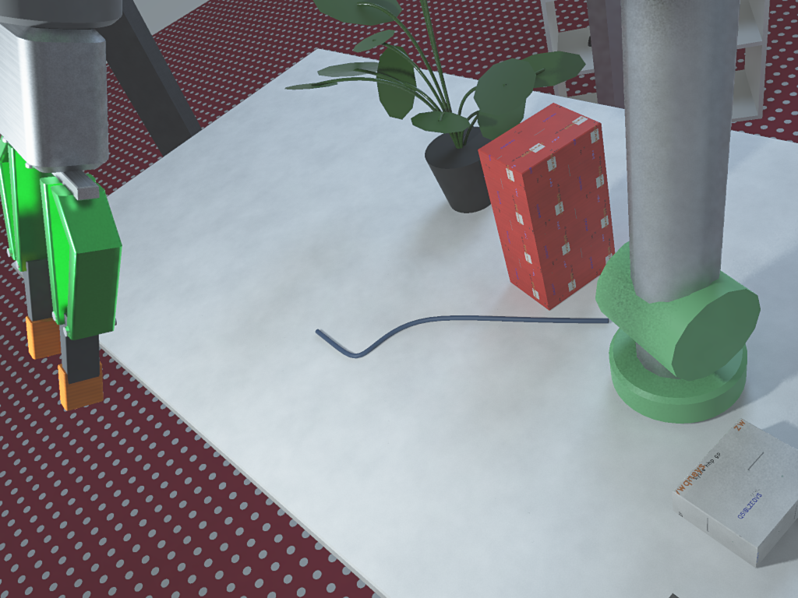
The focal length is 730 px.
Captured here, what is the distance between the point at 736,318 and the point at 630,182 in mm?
147

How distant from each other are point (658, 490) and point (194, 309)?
0.60 metres

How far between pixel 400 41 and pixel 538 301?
3068 mm

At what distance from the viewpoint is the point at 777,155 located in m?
0.84

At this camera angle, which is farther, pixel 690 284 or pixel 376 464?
pixel 376 464

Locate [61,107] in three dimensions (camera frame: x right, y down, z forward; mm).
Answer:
(-138, -78, 300)

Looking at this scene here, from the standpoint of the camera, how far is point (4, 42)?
29.9 centimetres

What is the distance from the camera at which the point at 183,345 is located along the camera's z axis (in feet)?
2.95

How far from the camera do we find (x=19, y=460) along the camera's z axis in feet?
7.32

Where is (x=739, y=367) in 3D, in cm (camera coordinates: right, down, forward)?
(28.7, 5.8, 61.9)

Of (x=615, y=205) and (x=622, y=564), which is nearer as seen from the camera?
(x=622, y=564)

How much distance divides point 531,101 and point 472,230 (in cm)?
28.4

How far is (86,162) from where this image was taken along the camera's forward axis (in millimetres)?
317

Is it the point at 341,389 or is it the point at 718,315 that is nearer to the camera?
the point at 718,315

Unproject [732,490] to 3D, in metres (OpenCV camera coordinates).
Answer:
(0.250, 0.143, 0.551)

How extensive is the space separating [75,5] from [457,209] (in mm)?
674

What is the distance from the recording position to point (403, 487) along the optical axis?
0.67m

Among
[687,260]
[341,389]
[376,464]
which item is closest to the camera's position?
[687,260]

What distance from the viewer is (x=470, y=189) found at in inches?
35.13

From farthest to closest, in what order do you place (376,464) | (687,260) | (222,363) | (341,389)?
1. (222,363)
2. (341,389)
3. (376,464)
4. (687,260)

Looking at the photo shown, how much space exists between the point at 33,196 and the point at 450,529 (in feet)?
1.39

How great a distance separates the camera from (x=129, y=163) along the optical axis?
11.355 ft

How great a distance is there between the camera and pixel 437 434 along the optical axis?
2.296ft
